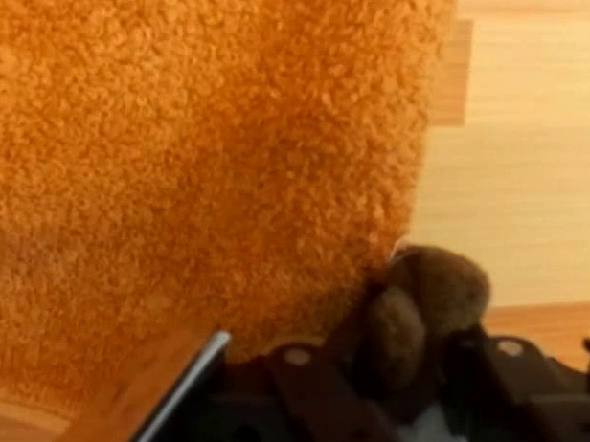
Q1. closest to cam between pixel [158, 392] and pixel [41, 76]?
A1. Pixel [158, 392] is closer.

Q2. So is pixel [382, 201] further from the camera than 10 in, would you say?
A2. no

Q3. Where along the depth axis is pixel [325, 407], counting from the camera?
A3. About 4.3 in.

Q4. Under 4 in from the camera, pixel [339, 75]?
A4. no

Q5. distance from camera to pixel [88, 46]?
A5. Roughly 6.5 in from the viewpoint.

Q6. How far is pixel [325, 407] located from pixel [88, 46]?
A6. ~4.1 in

Q7. Give me the range from the camera to pixel [169, 95].
A7. Its depth is about 6.7 in.

Q8. In three-dimensional space, how far apart are pixel [339, 75] and pixel [158, 392]?
A8. Around 3.6 in.

